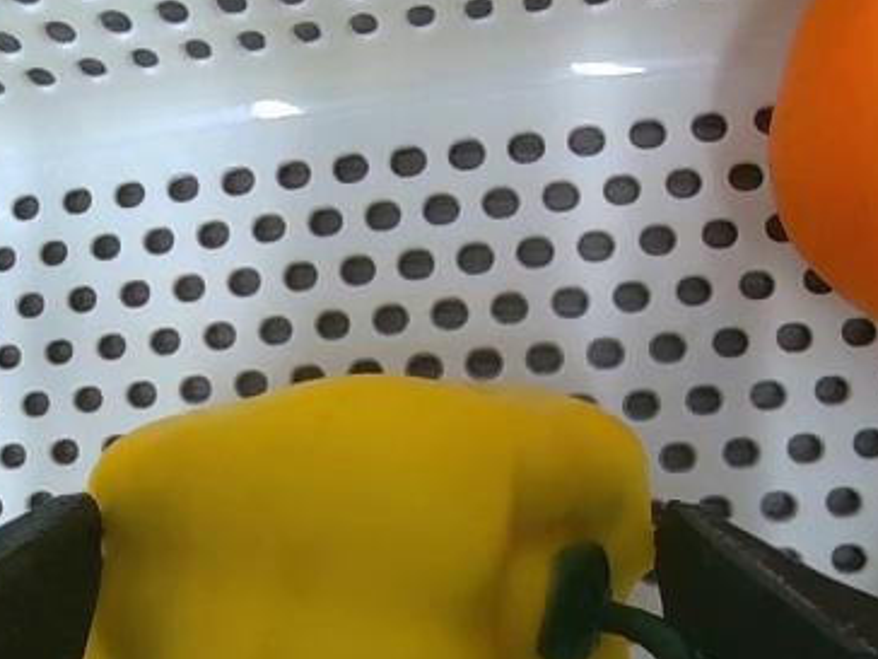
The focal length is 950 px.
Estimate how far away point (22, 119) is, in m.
0.199
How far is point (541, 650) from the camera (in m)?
0.127
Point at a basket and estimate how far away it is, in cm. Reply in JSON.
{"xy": [194, 119], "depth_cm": 19.8}
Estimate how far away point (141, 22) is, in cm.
17.6
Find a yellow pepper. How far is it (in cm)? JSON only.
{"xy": [367, 570], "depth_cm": 12.2}
